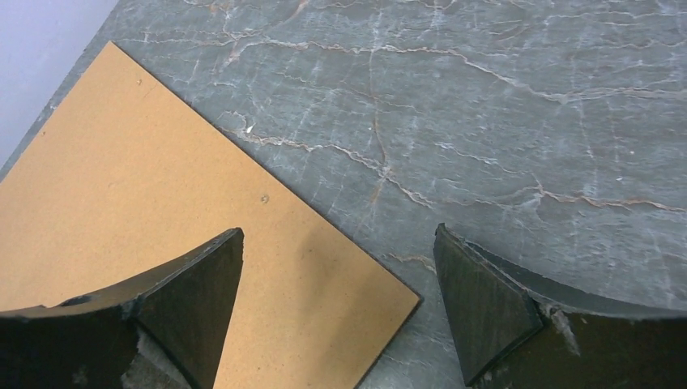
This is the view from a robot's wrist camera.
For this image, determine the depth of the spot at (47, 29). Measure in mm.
415 millimetres.
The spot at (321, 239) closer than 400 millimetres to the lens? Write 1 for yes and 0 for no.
1
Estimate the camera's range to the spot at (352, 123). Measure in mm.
196 millimetres.
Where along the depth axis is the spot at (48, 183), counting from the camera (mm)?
318 millimetres.
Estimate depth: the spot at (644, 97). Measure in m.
0.139 metres.
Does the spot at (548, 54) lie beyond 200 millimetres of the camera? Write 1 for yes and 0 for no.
0
